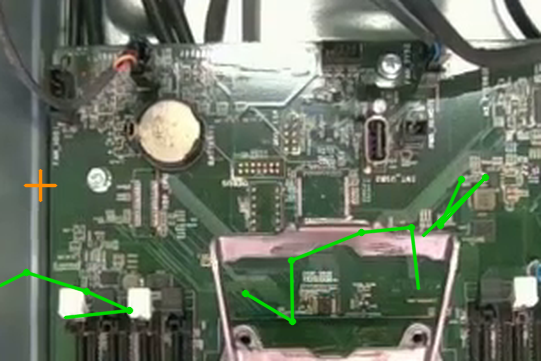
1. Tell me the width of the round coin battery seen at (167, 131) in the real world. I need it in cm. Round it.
Approximately 2 cm
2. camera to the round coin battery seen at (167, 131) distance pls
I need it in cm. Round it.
Approximately 22 cm
